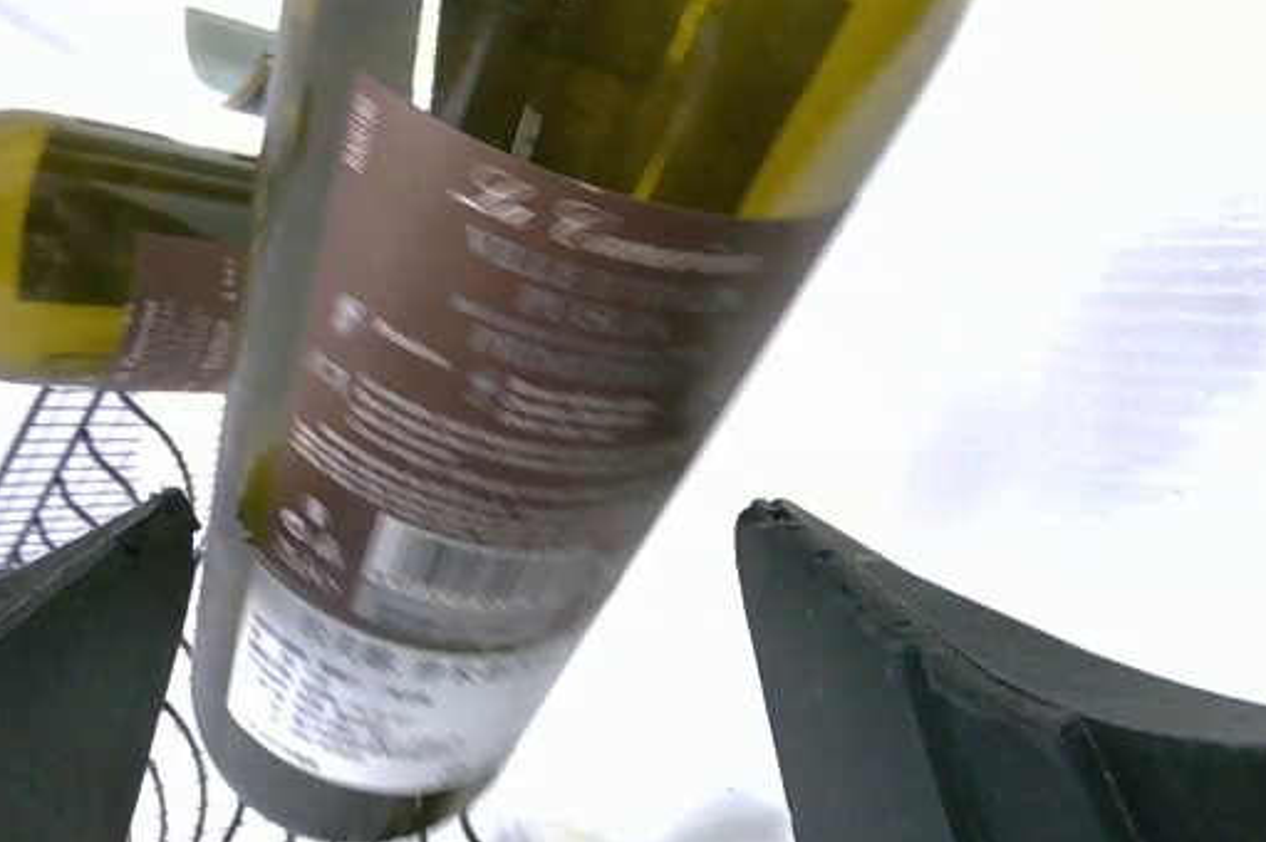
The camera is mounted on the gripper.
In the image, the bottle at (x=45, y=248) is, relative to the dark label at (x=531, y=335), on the left.
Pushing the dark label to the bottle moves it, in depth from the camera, farther
